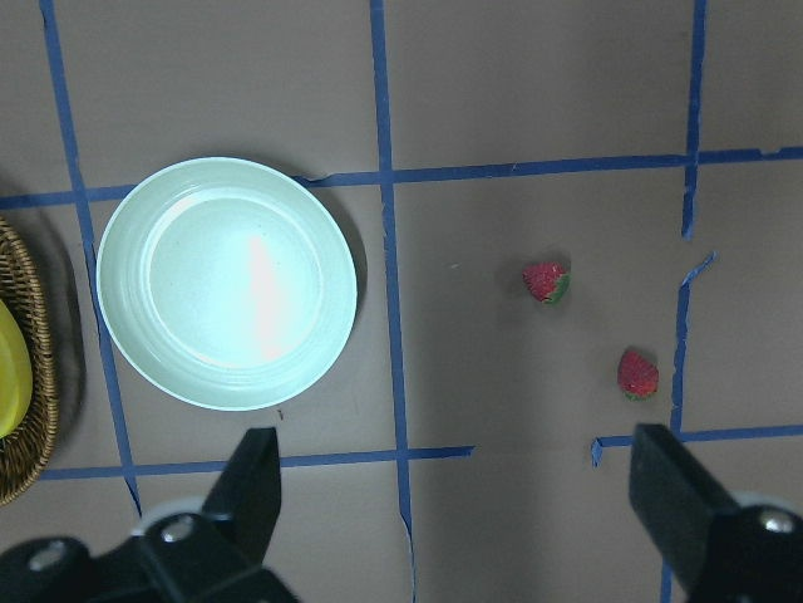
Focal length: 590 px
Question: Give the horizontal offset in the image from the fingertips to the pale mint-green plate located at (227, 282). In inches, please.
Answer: Left by 6.5 inches

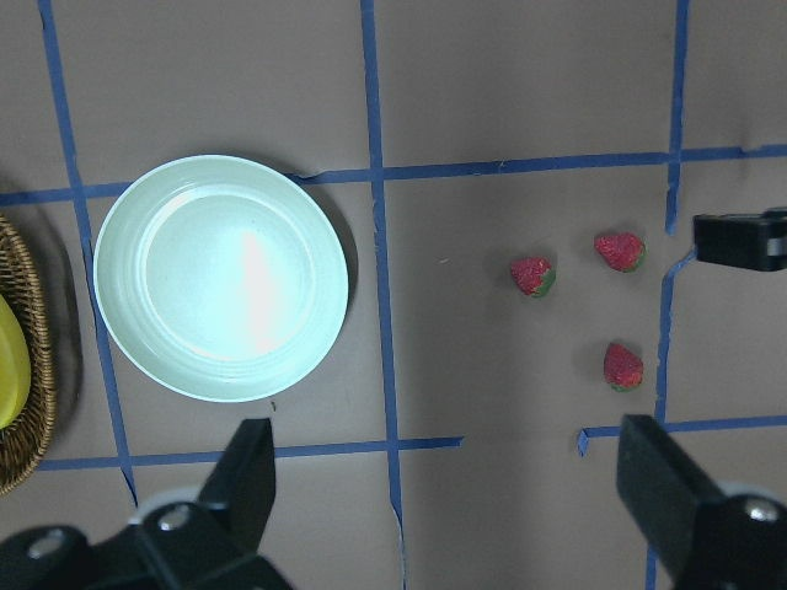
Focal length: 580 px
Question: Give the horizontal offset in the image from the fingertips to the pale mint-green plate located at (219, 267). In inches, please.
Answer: Left by 6.6 inches

